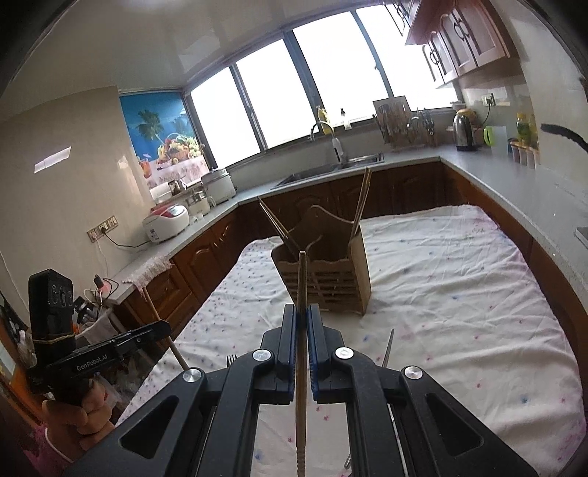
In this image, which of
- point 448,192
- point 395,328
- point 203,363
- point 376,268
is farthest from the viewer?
point 448,192

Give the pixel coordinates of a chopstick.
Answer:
(302,286)

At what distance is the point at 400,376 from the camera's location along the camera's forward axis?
61 millimetres

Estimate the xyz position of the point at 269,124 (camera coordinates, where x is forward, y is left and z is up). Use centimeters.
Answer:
(197.9, 28.5, 124.6)

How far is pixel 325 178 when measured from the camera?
4.417ft

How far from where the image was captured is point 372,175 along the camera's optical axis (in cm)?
125.1

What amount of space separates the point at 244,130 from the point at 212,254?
144.9 centimetres

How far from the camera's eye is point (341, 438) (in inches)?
7.87

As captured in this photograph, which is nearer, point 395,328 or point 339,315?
point 395,328

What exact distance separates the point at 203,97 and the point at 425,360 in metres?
2.827

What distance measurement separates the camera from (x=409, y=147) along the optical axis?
1.391 meters

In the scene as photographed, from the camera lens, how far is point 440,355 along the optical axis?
0.807 ft

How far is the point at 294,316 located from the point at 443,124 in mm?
1889

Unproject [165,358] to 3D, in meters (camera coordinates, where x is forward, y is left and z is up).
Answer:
(0.421, 0.314, -0.254)

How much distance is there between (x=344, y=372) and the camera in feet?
0.226

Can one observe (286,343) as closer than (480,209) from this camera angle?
Yes

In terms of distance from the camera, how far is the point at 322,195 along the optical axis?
1417mm

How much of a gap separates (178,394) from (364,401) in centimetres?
5.4
